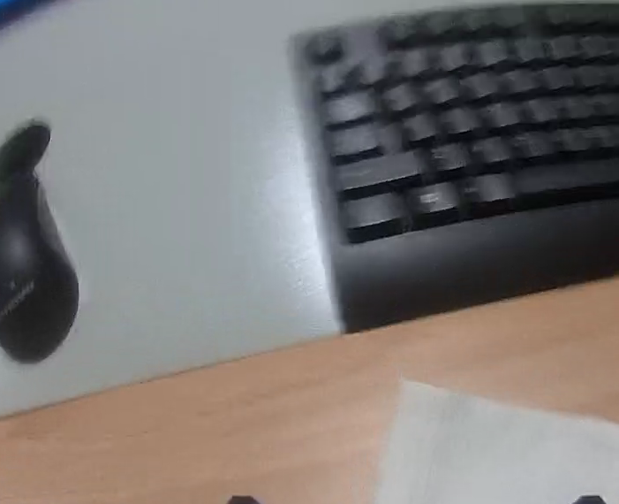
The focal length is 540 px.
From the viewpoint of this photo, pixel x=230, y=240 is 25.9 cm away.
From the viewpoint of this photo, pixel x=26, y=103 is 35.9 cm away.
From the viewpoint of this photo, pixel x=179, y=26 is 35.5 cm away.
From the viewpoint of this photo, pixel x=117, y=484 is 20.4 cm away.
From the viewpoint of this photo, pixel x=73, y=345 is 25.6 cm away.
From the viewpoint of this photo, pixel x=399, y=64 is 25.7 cm away.
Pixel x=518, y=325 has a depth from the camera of 20.9 cm.
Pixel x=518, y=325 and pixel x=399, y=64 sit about 14.0 cm from each other.
